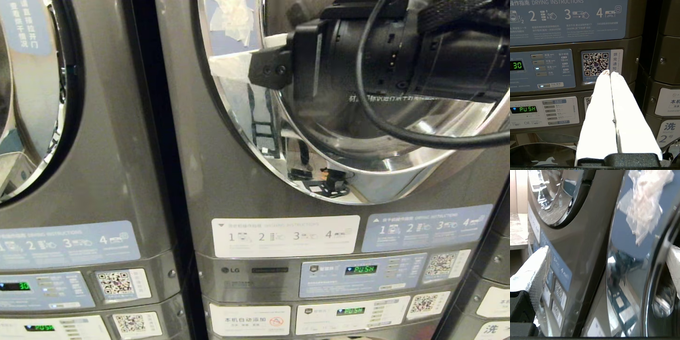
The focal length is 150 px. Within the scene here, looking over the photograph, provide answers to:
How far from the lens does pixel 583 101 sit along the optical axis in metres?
0.44

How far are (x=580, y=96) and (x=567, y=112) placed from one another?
0.222 ft

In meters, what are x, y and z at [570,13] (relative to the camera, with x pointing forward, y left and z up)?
(0.311, 0.048, 0.143)

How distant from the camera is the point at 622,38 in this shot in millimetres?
354

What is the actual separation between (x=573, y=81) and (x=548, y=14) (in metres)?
0.16

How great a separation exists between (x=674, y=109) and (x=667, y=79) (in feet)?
0.38

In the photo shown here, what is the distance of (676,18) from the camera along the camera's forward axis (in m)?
0.35

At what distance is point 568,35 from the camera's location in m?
0.33

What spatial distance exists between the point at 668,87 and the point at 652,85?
0.04m

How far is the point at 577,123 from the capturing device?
48.2 centimetres

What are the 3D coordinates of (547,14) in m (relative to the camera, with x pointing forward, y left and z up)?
(0.308, 0.093, 0.138)

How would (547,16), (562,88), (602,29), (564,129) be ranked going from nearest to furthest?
(547,16)
(602,29)
(562,88)
(564,129)

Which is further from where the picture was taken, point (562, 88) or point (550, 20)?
point (562, 88)

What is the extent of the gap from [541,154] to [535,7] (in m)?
0.51

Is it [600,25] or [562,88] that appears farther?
[562,88]

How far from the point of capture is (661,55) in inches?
15.93

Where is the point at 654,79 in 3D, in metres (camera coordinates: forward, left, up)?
(0.448, -0.172, 0.015)

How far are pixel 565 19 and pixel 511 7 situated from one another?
0.334ft

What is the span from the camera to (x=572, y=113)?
45.8 centimetres

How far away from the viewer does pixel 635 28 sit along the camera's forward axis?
354 mm

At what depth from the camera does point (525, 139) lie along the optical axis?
52.8cm

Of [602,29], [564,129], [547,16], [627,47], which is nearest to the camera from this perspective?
[547,16]

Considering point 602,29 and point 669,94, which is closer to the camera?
point 602,29
